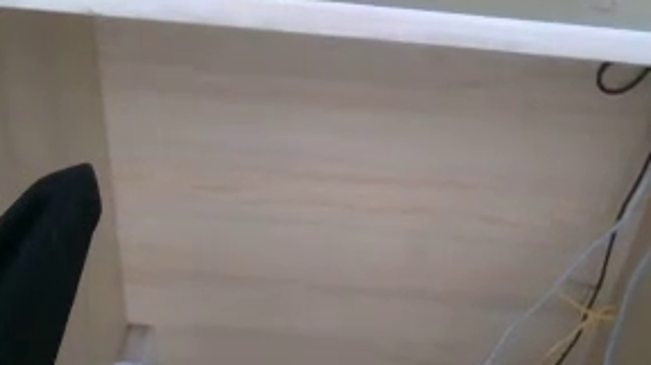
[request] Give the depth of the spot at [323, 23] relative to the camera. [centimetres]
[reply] 37.2 centimetres
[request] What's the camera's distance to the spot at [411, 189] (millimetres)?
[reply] 954 millimetres
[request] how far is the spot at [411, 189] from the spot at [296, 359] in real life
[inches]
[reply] 14.5 inches
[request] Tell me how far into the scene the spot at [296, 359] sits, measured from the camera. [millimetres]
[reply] 1149 millimetres
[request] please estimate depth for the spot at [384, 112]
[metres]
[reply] 0.887 metres
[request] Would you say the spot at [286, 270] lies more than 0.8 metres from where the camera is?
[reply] yes
